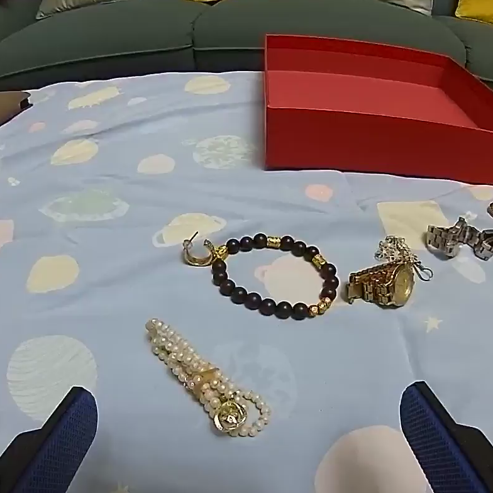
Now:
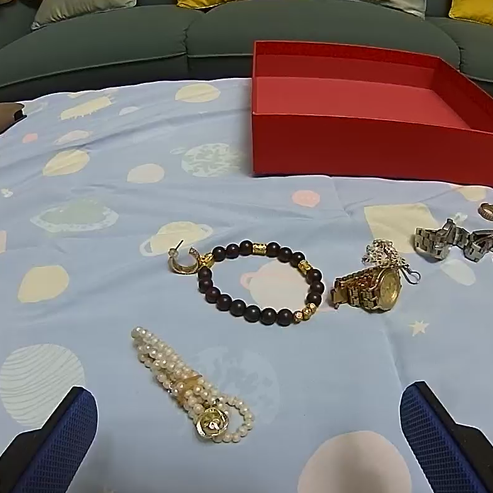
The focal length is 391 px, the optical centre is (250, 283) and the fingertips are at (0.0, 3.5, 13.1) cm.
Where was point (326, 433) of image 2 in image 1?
[342, 428]
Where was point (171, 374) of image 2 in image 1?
[188, 367]
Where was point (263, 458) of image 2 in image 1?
[280, 453]
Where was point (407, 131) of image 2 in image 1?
[417, 128]
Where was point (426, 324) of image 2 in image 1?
[439, 320]
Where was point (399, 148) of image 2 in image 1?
[413, 145]
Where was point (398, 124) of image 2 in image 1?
[409, 122]
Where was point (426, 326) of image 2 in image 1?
[439, 323]
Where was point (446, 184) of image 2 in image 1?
[456, 183]
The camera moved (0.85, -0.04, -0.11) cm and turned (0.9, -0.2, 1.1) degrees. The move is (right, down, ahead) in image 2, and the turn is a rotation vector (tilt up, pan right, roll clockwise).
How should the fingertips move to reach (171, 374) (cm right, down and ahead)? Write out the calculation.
Match in image 1: (188, 367)
Lens distortion: small
With the camera's turn undone = (188, 367) rotated by (-0.9, 0.2, -1.1) degrees = (191, 375)
Disparity in x = 191 - 171 = 20 px
Pixels from centre = 191 - 250 = -59 px
Depth = (focal length * move right - pixels from centre * move ahead) / disparity = (391 * 0.85 - (-59) * (-0.11)) / 20 = (332.35 - 6.49) / 20 = 325.86 / 20 = 16.3 cm
Right of the camera ≈ -3.4 cm
Down from the camera ≈ 3.9 cm
From the fingertips = (right, down, depth) - fingertips = (-3.4, 3.9, 16.3) - (0.0, 3.5, 13.1) = (-3.4, 0.4, 3.2) cm
Between the fingers? no
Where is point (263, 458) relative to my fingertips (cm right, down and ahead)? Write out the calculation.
Match in image 1: (280, 453)
Lens distortion: noticeable, but triangulation still works here
With the camera's turn undone = (280, 453) rotated by (-0.9, 0.2, -1.1) degrees = (285, 460)
Disparity in x = 285 - 263 = 22 px
Pixels from centre = 285 - 250 = 35 px
Depth = (focal length * move right - pixels from centre * move ahead) / disparity = (391 * 0.85 - 35 * (-0.11)) / 22 = (332.35 - (-3.85)) / 22 = 336.2 / 22 = 15.3 cm
Right of the camera ≈ 0.6 cm
Down from the camera ≈ 7.4 cm
From the fingertips = (right, down, depth) - fingertips = (0.6, 7.4, 15.3) - (0.0, 3.5, 13.1) = (0.6, 3.9, 2.2) cm
Between the fingers? no
